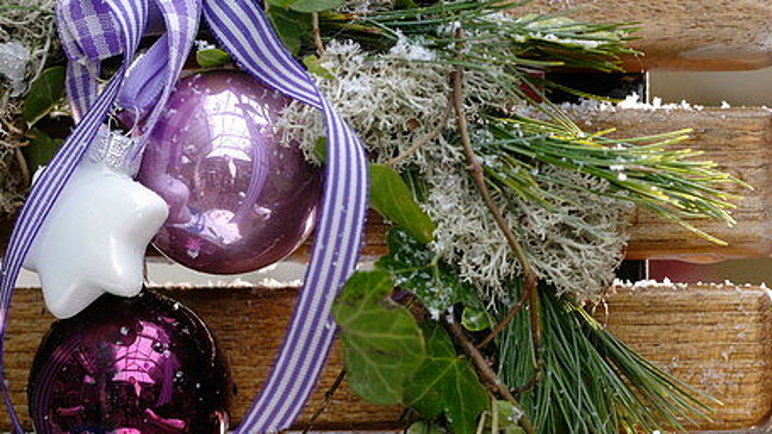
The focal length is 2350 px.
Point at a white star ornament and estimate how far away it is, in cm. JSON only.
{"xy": [95, 238], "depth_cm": 66.4}
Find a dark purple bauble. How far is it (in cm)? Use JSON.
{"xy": [131, 394], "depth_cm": 67.1}
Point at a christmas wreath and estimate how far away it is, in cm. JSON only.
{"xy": [128, 383], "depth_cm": 67.1}
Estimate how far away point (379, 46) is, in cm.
70.3
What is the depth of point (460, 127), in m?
0.68
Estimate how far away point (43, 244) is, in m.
0.68
